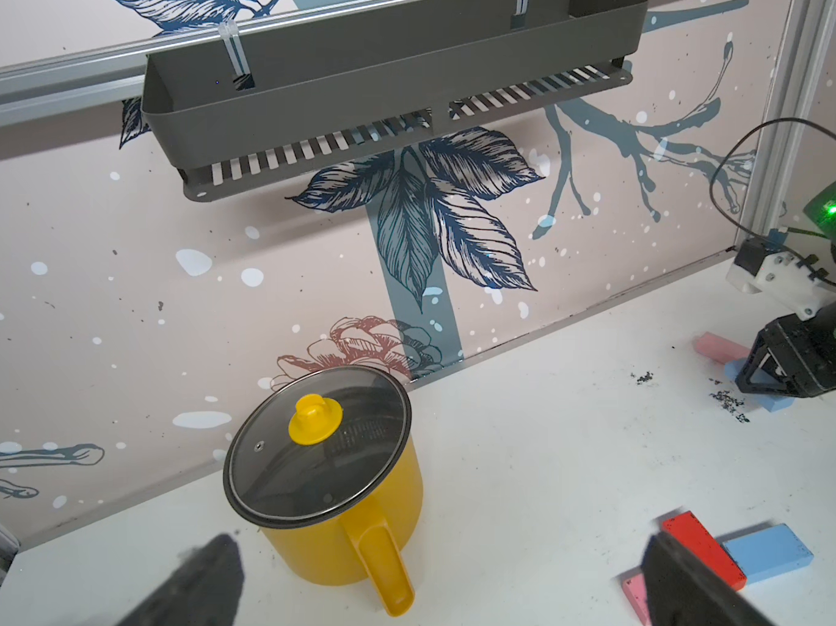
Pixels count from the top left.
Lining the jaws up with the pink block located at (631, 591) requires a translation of 158 millimeters to the right and 251 millimeters down.
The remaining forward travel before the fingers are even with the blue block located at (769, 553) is 159 millimeters.
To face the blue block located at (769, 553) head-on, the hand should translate 274 millimeters to the right and 229 millimeters down.
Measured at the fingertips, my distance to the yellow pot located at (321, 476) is 270 millimeters.
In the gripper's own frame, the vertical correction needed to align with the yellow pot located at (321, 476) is 173 millimeters down.
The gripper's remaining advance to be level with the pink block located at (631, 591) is 143 millimeters.
